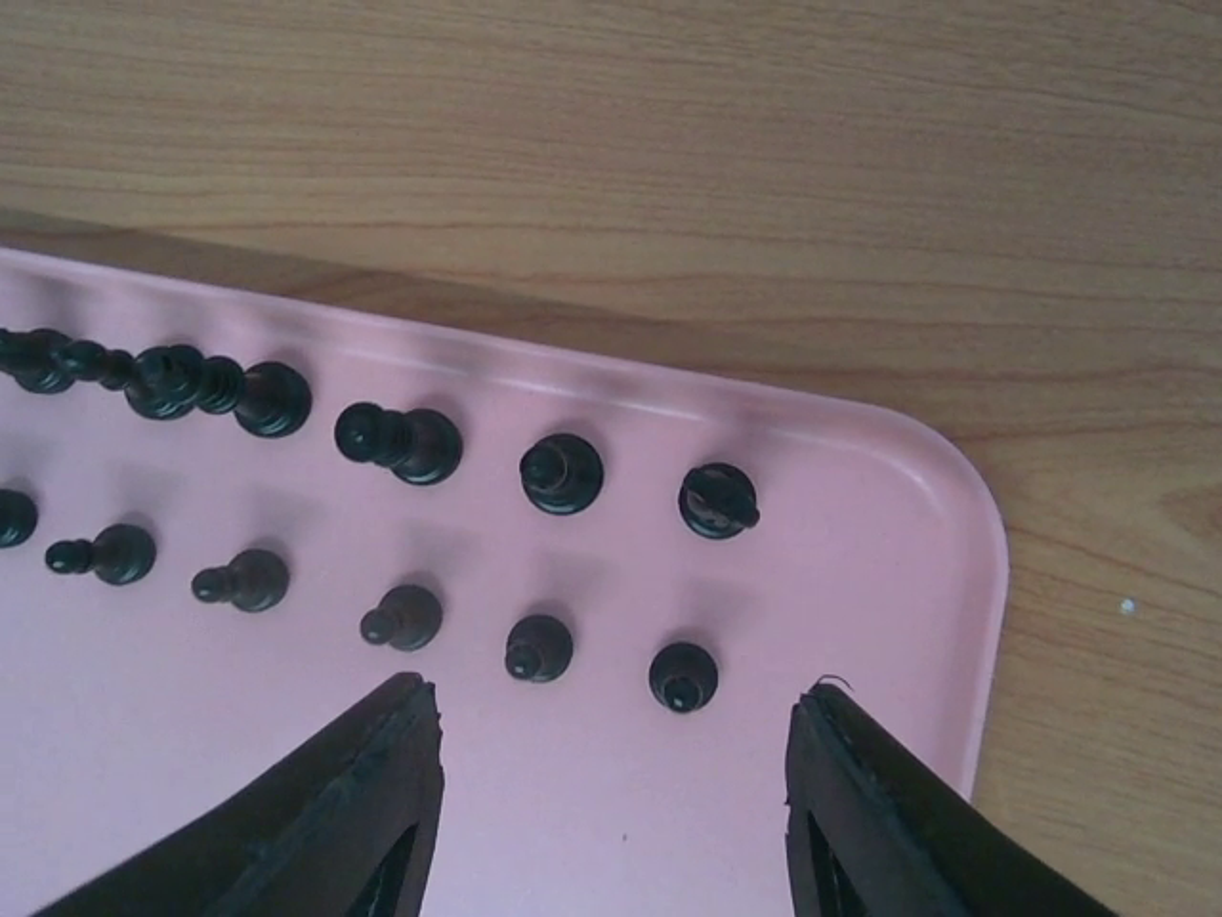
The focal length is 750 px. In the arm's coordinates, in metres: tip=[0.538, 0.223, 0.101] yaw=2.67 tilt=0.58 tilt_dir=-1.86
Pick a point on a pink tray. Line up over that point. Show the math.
Pink tray: pixel (596, 803)
Spot straight below the gripper: (661, 645)
Gap right in the image ≈ -0.015 m
Gap up in the image ≈ -0.037 m
Image right, in the arm's axes = (cos(yaw), sin(yaw)) = (cos(2.67), sin(2.67)) = (-0.891, 0.454)
Image up, in the arm's axes = (-sin(yaw), cos(yaw)) = (-0.454, -0.891)
Move = gap right × image right + gap up × image up = -0.015 × (-0.891, 0.454) + (-0.037) × (-0.454, -0.891) = (0.030, 0.026) m
Goal = tip + move = (0.538, 0.223) + (0.030, 0.026) = (0.568, 0.249) m
Distance to move = √(0.030² + 0.026²) = 0.040 m
Lined up to begin with (within 0.02 m)? 0.040 ≥ 0.02, so no
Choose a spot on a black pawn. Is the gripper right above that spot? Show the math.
Black pawn: pixel (252, 581)
Spot straight below the gripper: (661, 645)
Gap right in the image ≈ -0.098 m
Gap up in the image ≈ 0.013 m
Image right, in the arm's axes = (cos(yaw), sin(yaw)) = (cos(2.67), sin(2.67)) = (-0.891, 0.454)
Image up, in the arm's axes = (-sin(yaw), cos(yaw)) = (-0.454, -0.891)
Move = gap right × image right + gap up × image up = -0.098 × (-0.891, 0.454) + 0.013 × (-0.454, -0.891) = (0.081, -0.056) m
Goal = tip + move = (0.538, 0.223) + (0.081, -0.056) = (0.619, 0.167) m
Distance to move = √(0.081² + (-0.056)²) = 0.098 m
Lined up (within 0.02 m)? 0.098 ≥ 0.02, so no
